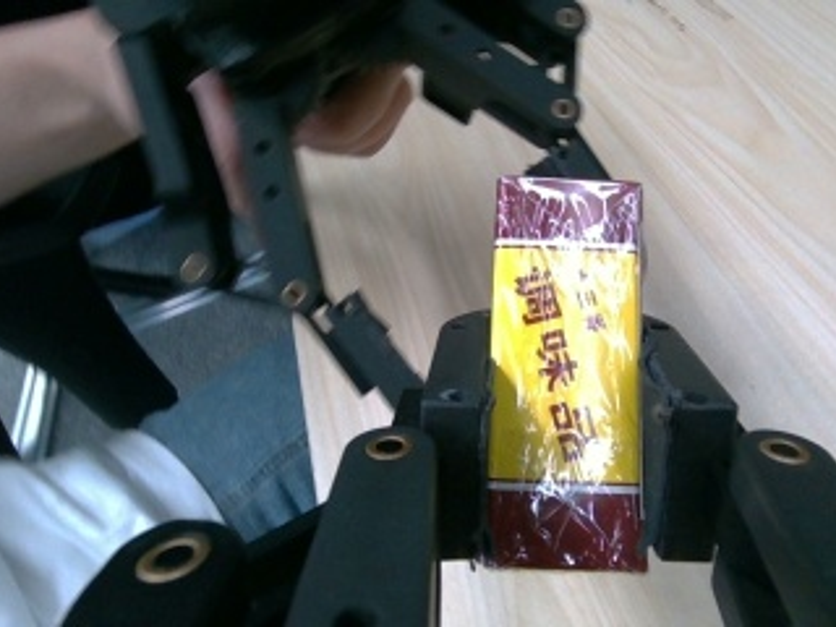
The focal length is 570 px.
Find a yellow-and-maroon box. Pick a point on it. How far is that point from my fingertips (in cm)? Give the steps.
Where the fingertips would meet: at (540, 346), depth ≈ 11.2 cm
Yellow-and-maroon box: at (568, 306), depth ≈ 9.1 cm
Forward = object depth - fingertip depth = 9.1 - 11.2 = -2.1 cm
Right of the fingertips ≈ 0.3 cm
Down from the fingertips ≈ -0.8 cm
Total distance = √(forward² + right² + down²) = √((-2.1)² + 0.3² + (-0.8)²) = 2.3 cm
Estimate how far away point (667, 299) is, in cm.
23.6
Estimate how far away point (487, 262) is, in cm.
26.8
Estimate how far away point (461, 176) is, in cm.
30.6
